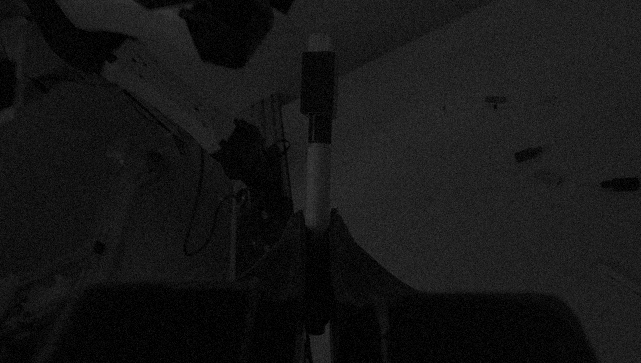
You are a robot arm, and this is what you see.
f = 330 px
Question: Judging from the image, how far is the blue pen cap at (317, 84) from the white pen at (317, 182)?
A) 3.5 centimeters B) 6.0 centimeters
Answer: A

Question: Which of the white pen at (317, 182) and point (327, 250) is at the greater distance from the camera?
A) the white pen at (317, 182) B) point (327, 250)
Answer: A

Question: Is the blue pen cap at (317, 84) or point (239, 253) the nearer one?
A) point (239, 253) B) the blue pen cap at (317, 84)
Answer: B

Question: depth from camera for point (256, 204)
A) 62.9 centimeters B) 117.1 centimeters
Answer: A

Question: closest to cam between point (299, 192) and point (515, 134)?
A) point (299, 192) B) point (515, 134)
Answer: B

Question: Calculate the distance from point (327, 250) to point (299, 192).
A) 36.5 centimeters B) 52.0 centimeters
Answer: B

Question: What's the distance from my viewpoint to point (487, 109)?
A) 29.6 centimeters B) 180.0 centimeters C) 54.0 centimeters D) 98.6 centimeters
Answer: C

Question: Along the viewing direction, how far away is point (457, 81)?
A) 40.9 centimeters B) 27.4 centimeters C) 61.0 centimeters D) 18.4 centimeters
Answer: C

